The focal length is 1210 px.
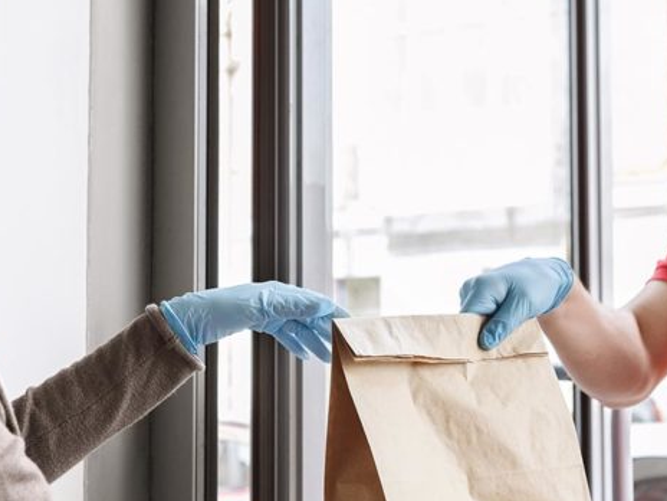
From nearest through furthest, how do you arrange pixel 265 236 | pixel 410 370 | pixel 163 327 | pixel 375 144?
pixel 410 370 → pixel 163 327 → pixel 265 236 → pixel 375 144

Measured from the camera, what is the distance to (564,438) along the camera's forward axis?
3.89 feet

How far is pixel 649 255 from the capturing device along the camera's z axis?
2395 mm

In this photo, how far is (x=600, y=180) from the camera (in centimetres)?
171

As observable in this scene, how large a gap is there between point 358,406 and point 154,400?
1.30 feet

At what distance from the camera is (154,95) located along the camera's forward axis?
1.84m

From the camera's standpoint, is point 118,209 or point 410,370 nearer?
point 410,370

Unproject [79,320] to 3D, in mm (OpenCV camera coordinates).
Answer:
(-365, 101, 1767)

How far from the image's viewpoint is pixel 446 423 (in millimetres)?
1148

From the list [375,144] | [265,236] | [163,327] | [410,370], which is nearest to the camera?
[410,370]

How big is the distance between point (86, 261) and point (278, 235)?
31 cm

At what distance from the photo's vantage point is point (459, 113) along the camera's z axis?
8.68 feet

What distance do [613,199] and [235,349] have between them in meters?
0.60

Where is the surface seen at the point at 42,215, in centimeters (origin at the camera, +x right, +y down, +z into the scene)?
(-41, -5, 173)

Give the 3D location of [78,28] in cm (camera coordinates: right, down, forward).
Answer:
(-37, -32, 176)

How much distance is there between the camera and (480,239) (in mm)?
2596

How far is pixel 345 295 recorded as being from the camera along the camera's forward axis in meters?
2.02

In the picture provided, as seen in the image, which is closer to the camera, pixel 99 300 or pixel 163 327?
pixel 163 327

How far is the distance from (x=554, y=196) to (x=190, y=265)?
55cm

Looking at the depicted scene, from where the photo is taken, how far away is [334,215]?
1.72 metres

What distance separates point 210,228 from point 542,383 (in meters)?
0.73

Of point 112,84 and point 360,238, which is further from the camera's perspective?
point 360,238

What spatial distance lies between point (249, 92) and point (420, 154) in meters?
1.03
